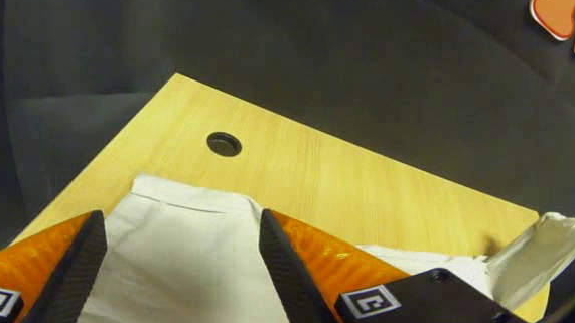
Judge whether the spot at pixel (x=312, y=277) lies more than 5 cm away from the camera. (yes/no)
yes
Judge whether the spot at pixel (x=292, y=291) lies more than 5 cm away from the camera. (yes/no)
yes
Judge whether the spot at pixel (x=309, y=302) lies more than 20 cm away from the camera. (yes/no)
no
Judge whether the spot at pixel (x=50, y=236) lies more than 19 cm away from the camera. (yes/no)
no
